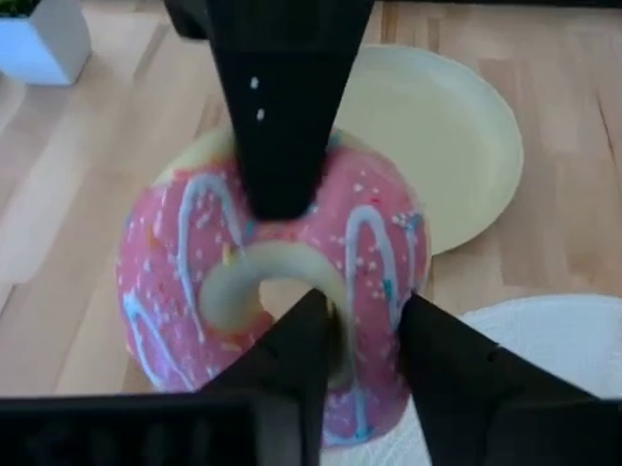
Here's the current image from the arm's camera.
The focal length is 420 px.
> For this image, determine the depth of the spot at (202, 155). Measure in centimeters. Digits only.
9.6
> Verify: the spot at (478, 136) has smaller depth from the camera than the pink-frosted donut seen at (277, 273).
No.
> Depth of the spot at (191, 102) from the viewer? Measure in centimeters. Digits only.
36.8
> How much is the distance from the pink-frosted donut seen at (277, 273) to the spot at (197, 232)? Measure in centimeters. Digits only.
2.1
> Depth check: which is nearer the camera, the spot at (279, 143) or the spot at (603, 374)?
spot at (279, 143)
